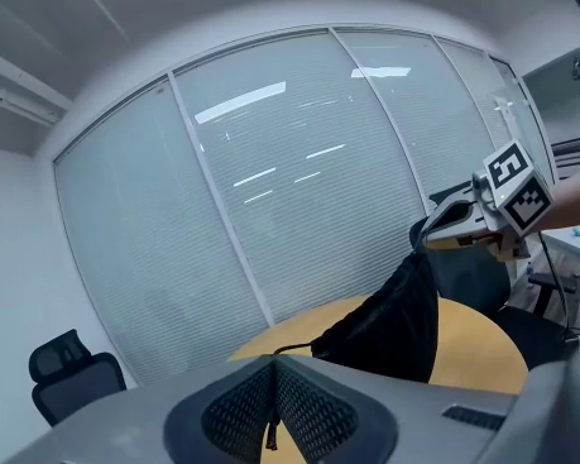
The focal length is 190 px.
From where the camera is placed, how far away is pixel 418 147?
1046 mm

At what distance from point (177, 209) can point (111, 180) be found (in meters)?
0.500

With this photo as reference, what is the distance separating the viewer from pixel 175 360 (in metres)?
0.863

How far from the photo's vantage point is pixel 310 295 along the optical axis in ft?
3.157

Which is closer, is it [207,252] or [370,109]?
[207,252]

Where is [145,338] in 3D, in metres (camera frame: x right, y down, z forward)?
(-0.869, 0.624, 0.845)

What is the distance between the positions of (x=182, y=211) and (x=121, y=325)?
838 millimetres

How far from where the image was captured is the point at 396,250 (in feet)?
3.348

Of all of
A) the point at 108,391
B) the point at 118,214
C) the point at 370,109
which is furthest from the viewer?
the point at 370,109

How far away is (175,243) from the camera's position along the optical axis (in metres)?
0.888

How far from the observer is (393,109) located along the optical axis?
1.033m

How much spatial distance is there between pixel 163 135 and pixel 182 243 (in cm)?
61.9

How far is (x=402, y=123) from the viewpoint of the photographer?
1.037m

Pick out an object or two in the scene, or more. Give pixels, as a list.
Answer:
- bag (392, 319)

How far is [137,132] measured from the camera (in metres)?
0.871

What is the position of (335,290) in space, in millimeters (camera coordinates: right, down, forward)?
(247, 304, 977)

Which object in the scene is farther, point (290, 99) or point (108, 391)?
point (290, 99)

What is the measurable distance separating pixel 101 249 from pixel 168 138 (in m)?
0.769
